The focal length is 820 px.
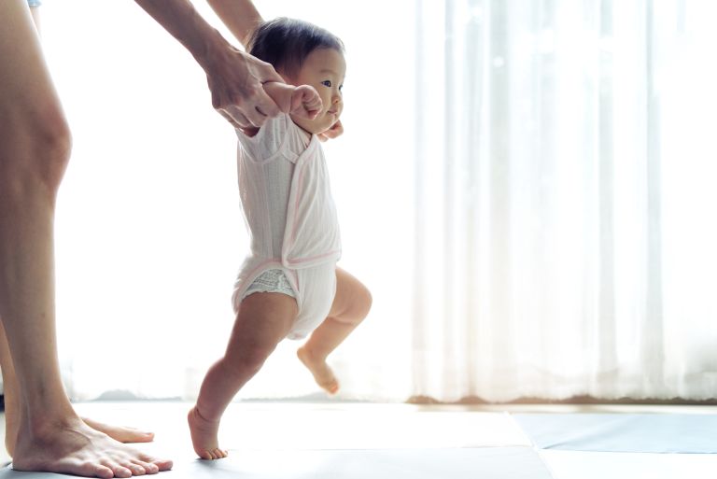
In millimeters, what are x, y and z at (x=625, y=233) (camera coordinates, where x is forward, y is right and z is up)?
(1981, 643, 14)

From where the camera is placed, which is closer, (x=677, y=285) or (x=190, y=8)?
(x=190, y=8)

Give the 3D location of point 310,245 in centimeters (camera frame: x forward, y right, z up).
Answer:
(141, -8, -1)

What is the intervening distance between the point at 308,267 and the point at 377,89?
0.74m

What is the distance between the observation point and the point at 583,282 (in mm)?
1992

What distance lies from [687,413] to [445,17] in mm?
1071

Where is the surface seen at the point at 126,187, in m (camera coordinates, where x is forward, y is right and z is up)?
(2.01, -0.57, 0.13)

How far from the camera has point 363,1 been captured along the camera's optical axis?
2.00 meters

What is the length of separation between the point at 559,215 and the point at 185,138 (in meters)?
0.93

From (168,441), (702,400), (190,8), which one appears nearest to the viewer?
(190,8)

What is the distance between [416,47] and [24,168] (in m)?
1.00

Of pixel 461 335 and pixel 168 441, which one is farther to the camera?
pixel 461 335

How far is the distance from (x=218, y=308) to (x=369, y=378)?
0.40 m

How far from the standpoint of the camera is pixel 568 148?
198 cm

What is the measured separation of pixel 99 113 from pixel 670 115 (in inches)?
54.8

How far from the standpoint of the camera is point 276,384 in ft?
6.57

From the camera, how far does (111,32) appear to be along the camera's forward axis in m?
2.03

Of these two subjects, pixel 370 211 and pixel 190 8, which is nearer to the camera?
pixel 190 8

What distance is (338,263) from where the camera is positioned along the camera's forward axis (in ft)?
6.56

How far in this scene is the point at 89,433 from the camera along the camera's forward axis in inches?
52.7

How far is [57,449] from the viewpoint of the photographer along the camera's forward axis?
129cm

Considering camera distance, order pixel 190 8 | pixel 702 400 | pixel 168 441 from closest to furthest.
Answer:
pixel 190 8 < pixel 168 441 < pixel 702 400

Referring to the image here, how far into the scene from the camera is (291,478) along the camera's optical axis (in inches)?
51.1
